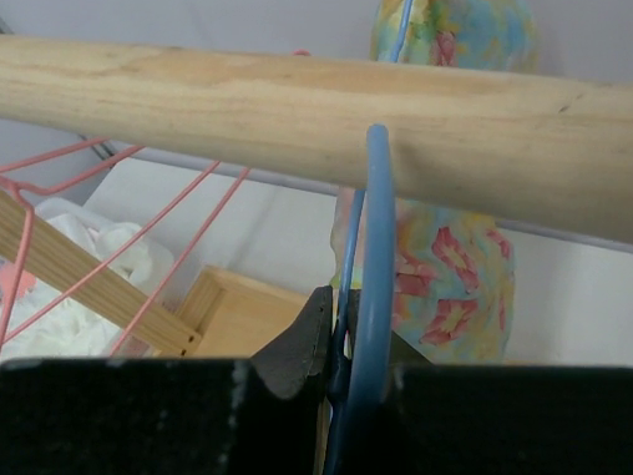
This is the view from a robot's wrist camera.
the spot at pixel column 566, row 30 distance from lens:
436 millimetres.
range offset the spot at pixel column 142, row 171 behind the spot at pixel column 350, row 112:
918 millimetres.
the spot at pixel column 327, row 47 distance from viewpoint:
576 millimetres.
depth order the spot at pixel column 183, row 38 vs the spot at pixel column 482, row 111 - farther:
The spot at pixel column 183, row 38.
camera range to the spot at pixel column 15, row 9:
789 millimetres.
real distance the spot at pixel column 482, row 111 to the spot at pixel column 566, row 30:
424 millimetres.
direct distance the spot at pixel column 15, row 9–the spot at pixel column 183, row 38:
329 millimetres.
